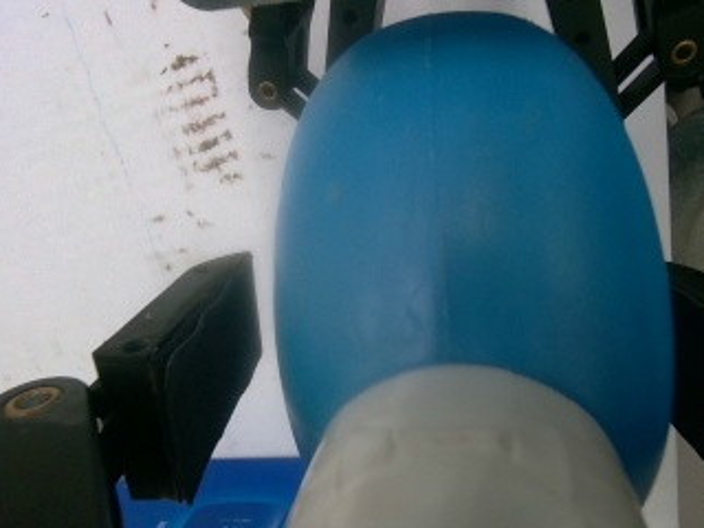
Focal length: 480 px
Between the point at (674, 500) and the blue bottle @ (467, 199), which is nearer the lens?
blue bottle @ (467, 199)
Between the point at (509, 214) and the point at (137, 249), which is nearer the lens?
point at (509, 214)
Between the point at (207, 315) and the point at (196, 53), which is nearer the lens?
point at (207, 315)
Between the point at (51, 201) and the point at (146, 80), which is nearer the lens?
point at (146, 80)
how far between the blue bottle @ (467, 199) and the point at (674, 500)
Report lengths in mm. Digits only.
330
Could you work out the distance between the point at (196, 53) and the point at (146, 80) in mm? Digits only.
36
